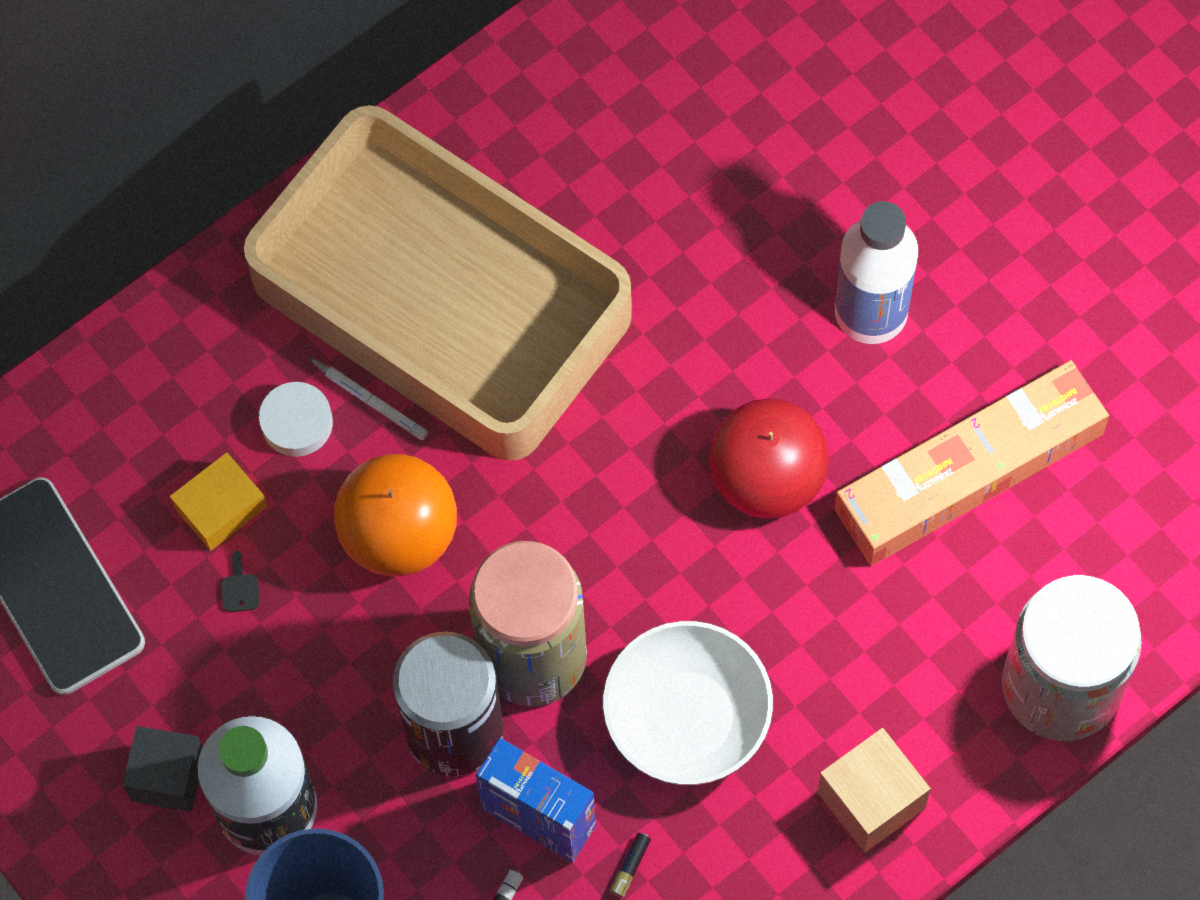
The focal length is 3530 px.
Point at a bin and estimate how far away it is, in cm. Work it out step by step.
Pixel: (439, 282)
Edges: (292, 180), (587, 381)
Size in pixels = √((587 − 292)² + (381 − 180)²) = 357 px
Real size ≈ 25.1 cm
Depth = focal length × real size / size in pixels = 3530 × 25.1 / 357 = 248.2 cm
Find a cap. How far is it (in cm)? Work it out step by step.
Pixel: (296, 419)
Edges: (284, 384), (307, 454)
Size in pixels = √((307 − 284)² + (454 − 384)²) = 74 px
Real size ≈ 5.4 cm
Depth = focal length × real size / size in pixels = 3530 × 5.4 / 74 = 257.6 cm
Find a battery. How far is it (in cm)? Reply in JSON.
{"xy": [630, 865], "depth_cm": 233.6}
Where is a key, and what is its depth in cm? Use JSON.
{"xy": [240, 588], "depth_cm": 241.6}
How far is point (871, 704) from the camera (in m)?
2.382
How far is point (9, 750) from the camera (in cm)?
238.2
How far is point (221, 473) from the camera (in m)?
2.422
